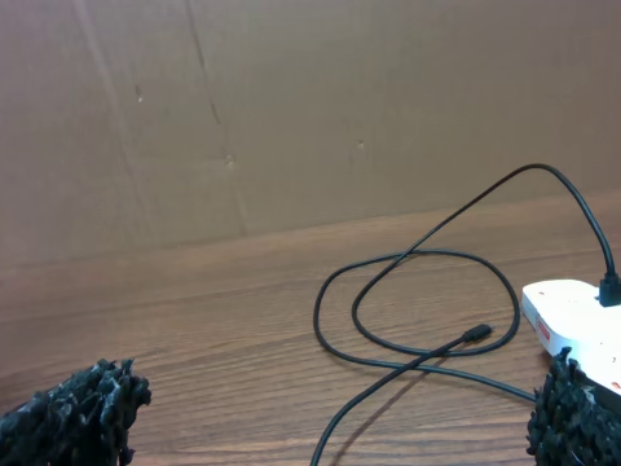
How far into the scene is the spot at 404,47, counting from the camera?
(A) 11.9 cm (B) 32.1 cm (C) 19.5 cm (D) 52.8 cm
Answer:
(D)
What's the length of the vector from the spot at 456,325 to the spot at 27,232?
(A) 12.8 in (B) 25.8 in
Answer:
(B)
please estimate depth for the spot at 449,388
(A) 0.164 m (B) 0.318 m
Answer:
(B)
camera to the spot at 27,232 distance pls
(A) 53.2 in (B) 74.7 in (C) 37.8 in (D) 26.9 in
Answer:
(D)
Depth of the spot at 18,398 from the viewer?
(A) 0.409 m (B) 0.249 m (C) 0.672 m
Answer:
(A)
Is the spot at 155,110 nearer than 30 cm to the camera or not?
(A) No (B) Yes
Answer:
(A)
